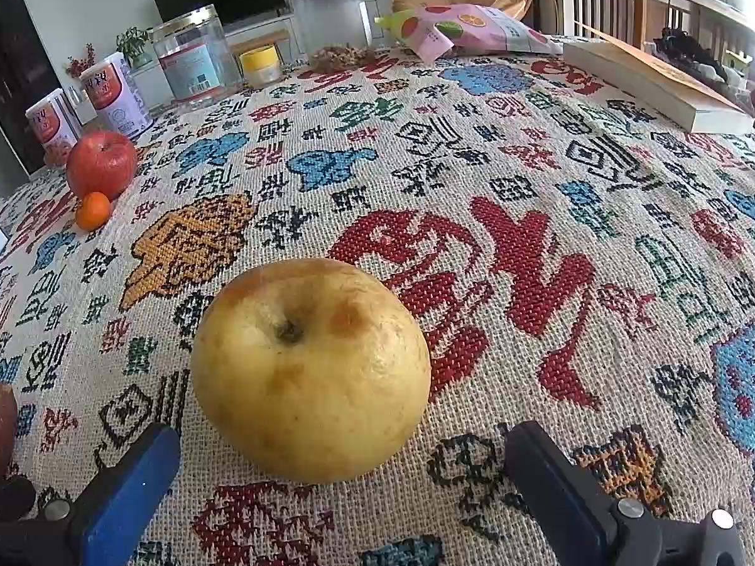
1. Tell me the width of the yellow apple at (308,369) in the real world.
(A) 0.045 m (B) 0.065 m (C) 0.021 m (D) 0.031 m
(B)
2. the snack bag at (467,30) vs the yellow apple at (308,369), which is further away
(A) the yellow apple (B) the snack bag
(B)
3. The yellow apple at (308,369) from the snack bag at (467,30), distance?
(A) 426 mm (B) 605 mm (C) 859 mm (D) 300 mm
(A)
